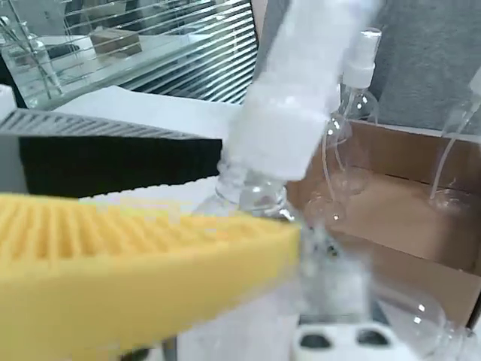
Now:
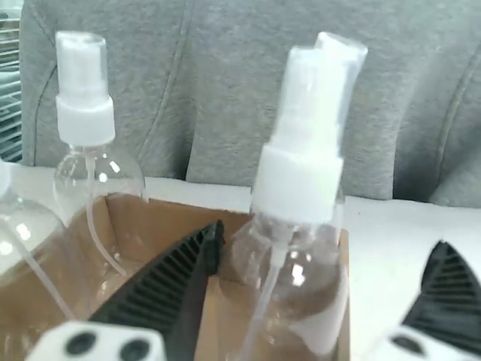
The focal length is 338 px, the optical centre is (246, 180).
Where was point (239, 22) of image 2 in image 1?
[441, 1]
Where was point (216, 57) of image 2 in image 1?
[417, 26]
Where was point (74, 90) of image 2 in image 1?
[358, 56]
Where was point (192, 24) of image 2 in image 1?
[403, 3]
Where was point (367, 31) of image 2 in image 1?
out of view
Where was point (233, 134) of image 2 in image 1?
[420, 85]
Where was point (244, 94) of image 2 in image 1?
[436, 54]
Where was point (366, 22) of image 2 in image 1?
out of view
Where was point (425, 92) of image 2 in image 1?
out of view
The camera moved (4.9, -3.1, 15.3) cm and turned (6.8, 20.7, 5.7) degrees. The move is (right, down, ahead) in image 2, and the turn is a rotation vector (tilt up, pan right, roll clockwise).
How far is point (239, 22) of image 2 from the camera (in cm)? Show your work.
Match in image 1: (441, 1)
Lens distortion: small
Corrected for the turn = (441, 1) rotated by (-6.8, -20.7, -5.7) degrees = (282, 57)
Parallax in x = 282 − 239 = 43 px
Pixels from centre = 282 − 246 = 36 px
Depth = (focal length × move right − pixels from centre × move ahead) ÷ parallax = (338 × 4.9 − 36 × 15.3) ÷ 43 = (1656.2 − 550.8) ÷ 43 = 1105.4 ÷ 43 = 25.7 cm
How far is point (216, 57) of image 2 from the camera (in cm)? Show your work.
Match in image 1: (417, 26)
Lens distortion: small
Corrected for the turn = (417, 26) rotated by (-6.8, -20.7, -5.7) degrees = (267, 76)
Parallax in x = 267 − 216 = 51 px
Pixels from centre = 267 − 246 = 21 px
Depth = (focal length × move right − pixels from centre × move ahead) ÷ parallax = (338 × 4.9 − 21 × 15.3) ÷ 51 = (1656.2 − 321.3) ÷ 51 = 1334.9 ÷ 51 = 26.2 cm
